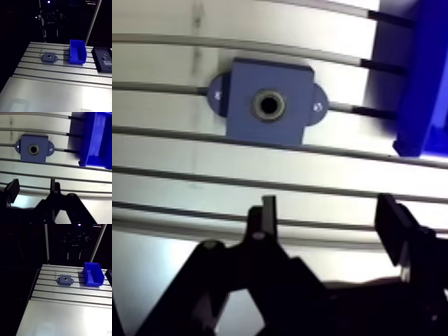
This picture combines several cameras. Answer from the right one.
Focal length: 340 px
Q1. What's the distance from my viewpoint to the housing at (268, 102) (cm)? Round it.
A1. 32 cm

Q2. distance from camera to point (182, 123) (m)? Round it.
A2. 0.34 m

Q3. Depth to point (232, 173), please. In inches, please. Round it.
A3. 15 in

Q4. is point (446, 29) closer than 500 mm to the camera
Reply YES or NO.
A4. YES

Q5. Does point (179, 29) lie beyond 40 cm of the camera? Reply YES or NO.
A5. NO

